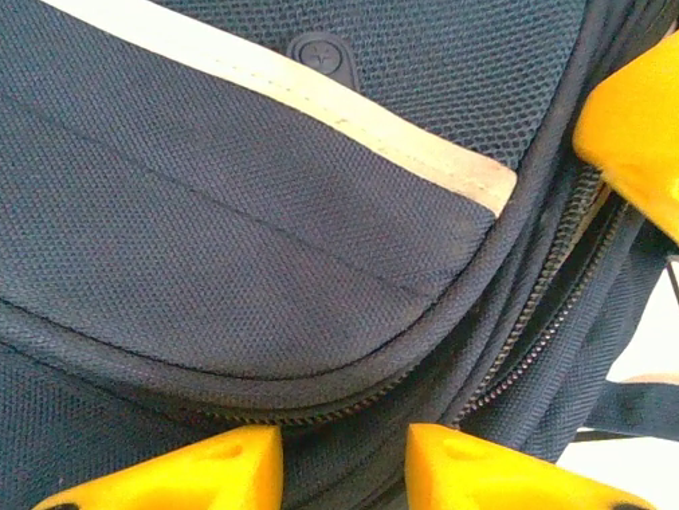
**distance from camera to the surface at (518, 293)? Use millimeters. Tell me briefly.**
The surface at (518, 293) is at a depth of 107 millimeters.

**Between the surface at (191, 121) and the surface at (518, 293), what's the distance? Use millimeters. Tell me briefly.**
The surface at (518, 293) lies at a distance from the surface at (191, 121) of about 71 millimeters.

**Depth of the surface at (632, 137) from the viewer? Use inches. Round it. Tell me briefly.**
The surface at (632, 137) sits 4 inches from the camera.

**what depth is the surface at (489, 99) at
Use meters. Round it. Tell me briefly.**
The surface at (489, 99) sits 0.10 meters from the camera.

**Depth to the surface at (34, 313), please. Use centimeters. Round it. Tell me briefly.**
Looking through the camera, the surface at (34, 313) is about 9 centimeters away.

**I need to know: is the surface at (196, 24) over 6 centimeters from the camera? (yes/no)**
yes

